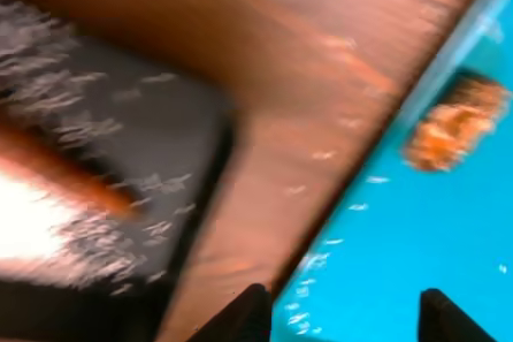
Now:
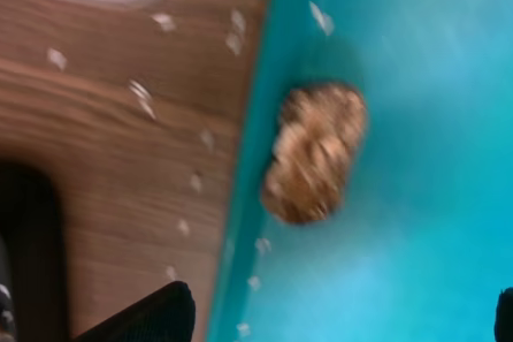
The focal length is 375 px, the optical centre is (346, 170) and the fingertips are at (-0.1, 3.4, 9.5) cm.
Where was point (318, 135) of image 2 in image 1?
[473, 112]
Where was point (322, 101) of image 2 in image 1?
[488, 91]
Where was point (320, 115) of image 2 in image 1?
[481, 100]
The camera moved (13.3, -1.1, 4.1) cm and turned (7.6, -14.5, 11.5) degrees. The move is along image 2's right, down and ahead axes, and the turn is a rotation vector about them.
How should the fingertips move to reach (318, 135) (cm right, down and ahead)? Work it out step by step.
Same point in image 1: (473, 112)
Lens distortion: small
Without the rotation = (473, 112) rotated by (-7.6, 14.5, -11.5) degrees = (576, 121)
Shift in x = 576 - 318 = 258 px
Pixels from centre = 576 - 346 = 230 px
Depth = (focal length * move right - pixels from centre * move ahead) / shift = (375 * 13.3 - 230 * 4.1) / 258 = (4987.5 - 943) / 258 = 4044.5 / 258 = 15.7 cm
Right of the camera = (x - centre x) * depth / focal length = (318 - 346) * 15.7 / 375 = -1.2 cm
Down from the camera = (y - centre y) * depth / focal length = (135 - 170) * 15.7 / 375 = -1.5 cm
From the fingertips = (right, down, depth) - fingertips = (-1.2, -1.5, 15.7) - (-0.1, 3.4, 9.5) = (-1.1, -4.9, 6.2) cm
Is that point where the fingertips would close? no
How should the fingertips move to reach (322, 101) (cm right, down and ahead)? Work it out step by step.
Same point in image 1: (488, 91)
Lens distortion: small
Without the rotation = (488, 91) rotated by (-7.6, 14.5, -11.5) degrees = (588, 95)
Shift in x = 588 - 322 = 266 px
Pixels from centre = 588 - 346 = 242 px
Depth = (focal length * move right - pixels from centre * move ahead) / shift = (375 * 13.3 - 242 * 4.1) / 266 = (4987.5 - 992.2) / 266 = 3995.3 / 266 = 15.0 cm
Right of the camera = (x - centre x) * depth / focal length = (322 - 346) * 15.0 / 375 = -1.0 cm
Down from the camera = (y - centre y) * depth / focal length = (101 - 170) * 15.0 / 375 = -2.8 cm
From the fingertips = (right, down, depth) - fingertips = (-1.0, -2.8, 15.0) - (-0.1, 3.4, 9.5) = (-0.9, -6.2, 5.5) cm
Is that point where the fingertips would close? no
